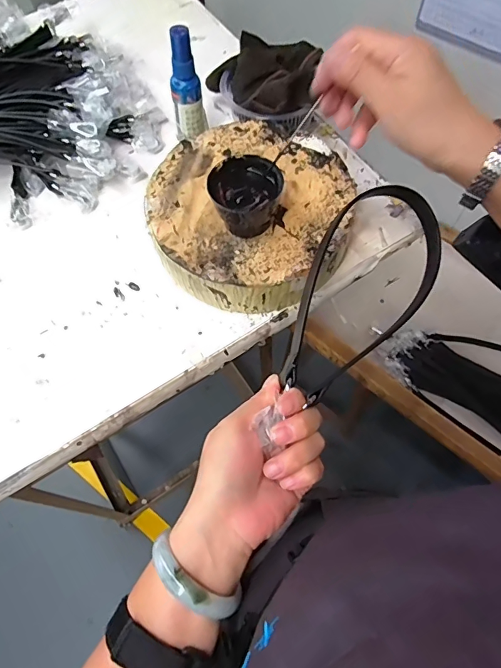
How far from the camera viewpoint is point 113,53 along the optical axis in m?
0.571

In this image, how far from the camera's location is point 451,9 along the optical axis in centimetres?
68.2

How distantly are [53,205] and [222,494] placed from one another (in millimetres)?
384

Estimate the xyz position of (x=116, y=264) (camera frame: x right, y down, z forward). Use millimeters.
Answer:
(-139, -72, 458)

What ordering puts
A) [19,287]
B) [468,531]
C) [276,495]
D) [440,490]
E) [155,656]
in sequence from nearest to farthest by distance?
[468,531], [155,656], [276,495], [19,287], [440,490]

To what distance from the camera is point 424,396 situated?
2.789 ft

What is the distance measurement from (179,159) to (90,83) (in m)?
0.168

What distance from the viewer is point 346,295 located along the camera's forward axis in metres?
0.942

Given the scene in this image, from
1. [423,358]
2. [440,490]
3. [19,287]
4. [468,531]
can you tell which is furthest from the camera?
[440,490]

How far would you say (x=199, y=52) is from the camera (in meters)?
0.598

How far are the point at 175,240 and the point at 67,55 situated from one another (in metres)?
0.323

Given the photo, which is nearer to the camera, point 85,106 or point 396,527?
point 396,527

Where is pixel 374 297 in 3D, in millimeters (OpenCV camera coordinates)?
(269, -79, 956)

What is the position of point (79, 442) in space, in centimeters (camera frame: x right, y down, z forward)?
(-15.1, 9.5, 39.0)

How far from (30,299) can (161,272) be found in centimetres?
13.2

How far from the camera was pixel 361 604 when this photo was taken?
19.1cm

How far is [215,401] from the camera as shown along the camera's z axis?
4.656 feet

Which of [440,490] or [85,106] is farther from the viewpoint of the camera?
[440,490]

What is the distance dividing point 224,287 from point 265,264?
0.136 ft

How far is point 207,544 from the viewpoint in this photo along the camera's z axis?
268 millimetres

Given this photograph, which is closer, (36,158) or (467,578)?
(467,578)

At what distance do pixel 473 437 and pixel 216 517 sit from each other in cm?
67.8

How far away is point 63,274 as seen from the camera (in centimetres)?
45.5
